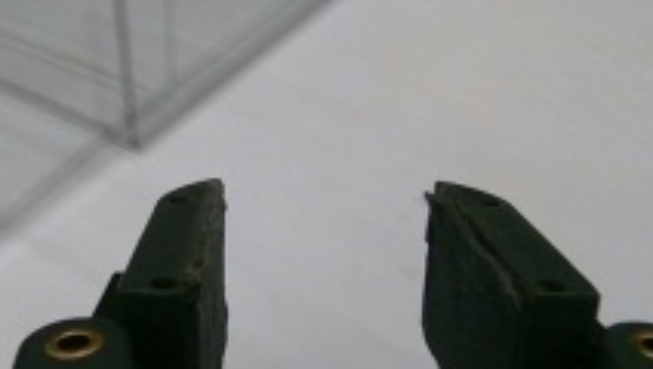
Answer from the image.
Work out whether the spot at pixel (56, 244) or the box @ (4, 32) is the more distant one.
The box @ (4, 32)
Work out whether the spot at pixel (546, 118) or the spot at pixel (133, 226) is the more distant one.
The spot at pixel (546, 118)
Work out whether the spot at pixel (127, 167) or the spot at pixel (571, 50) is the more distant one.
The spot at pixel (571, 50)
Work out whether the spot at pixel (186, 124) or the spot at pixel (254, 216) is the more distant one.
The spot at pixel (186, 124)
How far are the box @ (4, 32) and the spot at pixel (127, 167) from each other? Use cm.
10.3 cm
